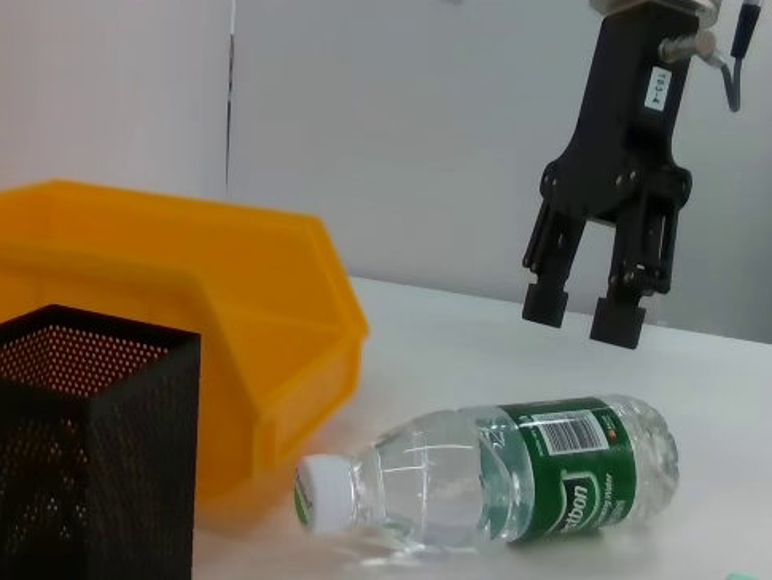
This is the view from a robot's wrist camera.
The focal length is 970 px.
Input: Report the longest visible dimension of the bottle @ (473, 477). Use meters. Use a full sentence.
Output: The true length of the bottle @ (473, 477), not its pixel size, is 0.182 m.
Input: Planning a pinch grasp on the bottle @ (473, 477): how wide is it, in meters? Use a full sentence.
Output: A gripper closing on the bottle @ (473, 477) needs an opening of about 0.057 m.
